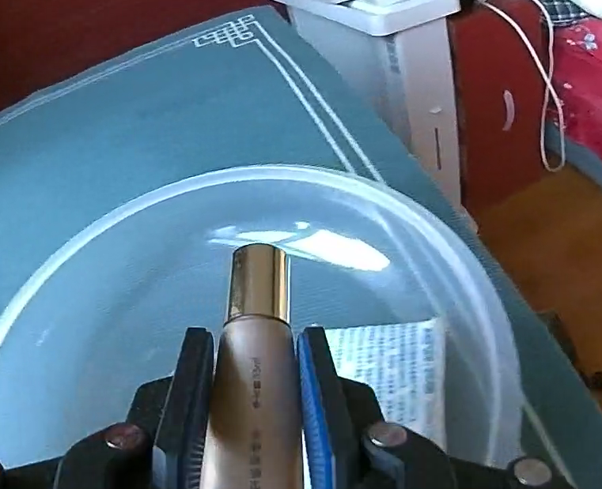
Between pixel (156, 482) and pixel (184, 47), the nearer to the camera turns out to be pixel (156, 482).
Measured point to point, pixel (13, 306) and pixel (191, 335) are 0.15 m apart.
Pixel (318, 103) appears at a camera distance of 0.34 m.
Measured in 3D, the distance from pixel (417, 389) to pixel (504, 433) is 0.03 m.
The distance from the camera to pixel (13, 306) comes out to 0.21 m.
The distance from the camera to pixel (504, 433) is 0.13 m.
Weighing pixel (191, 335) against pixel (417, 389) for camera distance, the nearer is pixel (191, 335).
The Euclidean distance from pixel (184, 47) to pixel (318, 103) measures 0.24 m.
